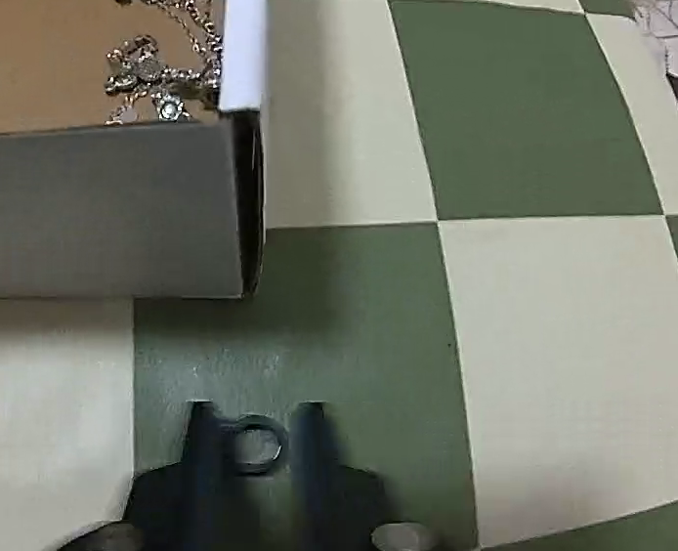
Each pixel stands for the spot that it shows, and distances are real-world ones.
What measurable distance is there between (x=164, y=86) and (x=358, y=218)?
6.5 cm

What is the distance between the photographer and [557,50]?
18.3 centimetres

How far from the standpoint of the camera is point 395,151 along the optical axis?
159 mm

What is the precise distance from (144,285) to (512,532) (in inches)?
4.02

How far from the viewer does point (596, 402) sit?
14.2 cm

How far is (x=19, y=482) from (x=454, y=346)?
107 mm

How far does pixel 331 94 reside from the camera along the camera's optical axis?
163 millimetres

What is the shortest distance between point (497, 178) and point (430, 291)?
40mm

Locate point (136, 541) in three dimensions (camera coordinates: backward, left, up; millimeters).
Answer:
(-72, 26, -36)

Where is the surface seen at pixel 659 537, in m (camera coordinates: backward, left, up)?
(-0.132, -0.087, -0.068)

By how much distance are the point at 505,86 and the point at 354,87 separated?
48 mm

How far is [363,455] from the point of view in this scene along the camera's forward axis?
13.1 cm

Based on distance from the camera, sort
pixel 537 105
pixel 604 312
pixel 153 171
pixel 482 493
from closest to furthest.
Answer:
pixel 153 171, pixel 482 493, pixel 604 312, pixel 537 105

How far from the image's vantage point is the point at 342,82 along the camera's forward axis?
16.5 centimetres

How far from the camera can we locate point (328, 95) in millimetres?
163

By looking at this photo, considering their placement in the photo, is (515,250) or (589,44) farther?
(589,44)

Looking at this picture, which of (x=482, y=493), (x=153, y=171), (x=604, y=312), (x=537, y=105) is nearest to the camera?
(x=153, y=171)

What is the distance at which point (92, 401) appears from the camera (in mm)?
126

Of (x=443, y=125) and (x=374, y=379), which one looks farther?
(x=443, y=125)

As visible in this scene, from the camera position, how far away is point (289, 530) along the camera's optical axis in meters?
0.123

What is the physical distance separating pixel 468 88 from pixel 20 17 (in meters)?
0.143

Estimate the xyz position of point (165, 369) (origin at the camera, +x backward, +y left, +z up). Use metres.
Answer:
(-0.132, 0.039, -0.022)

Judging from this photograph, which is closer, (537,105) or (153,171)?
(153,171)
